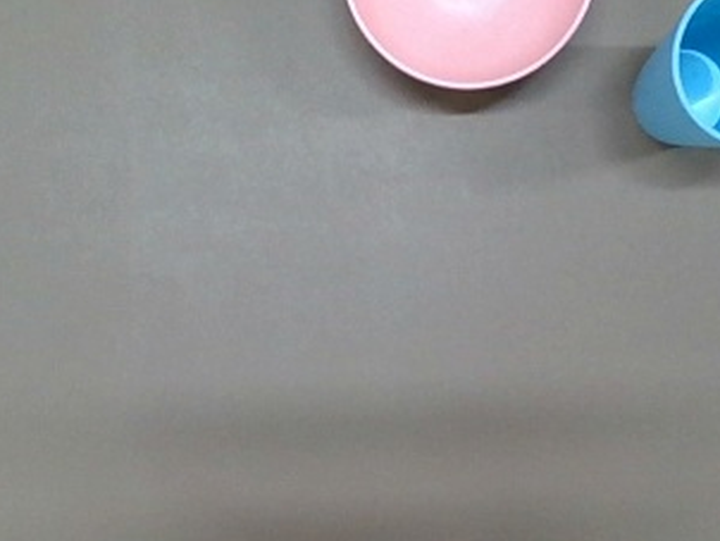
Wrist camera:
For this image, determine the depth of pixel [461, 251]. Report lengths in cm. 55.9 cm.
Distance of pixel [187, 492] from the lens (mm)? 556 mm.
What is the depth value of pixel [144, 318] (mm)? 555 mm.
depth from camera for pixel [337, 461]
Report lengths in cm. 55.8 cm.
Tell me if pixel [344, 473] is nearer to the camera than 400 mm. No.
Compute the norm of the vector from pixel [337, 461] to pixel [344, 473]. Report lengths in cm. 0.9 cm.
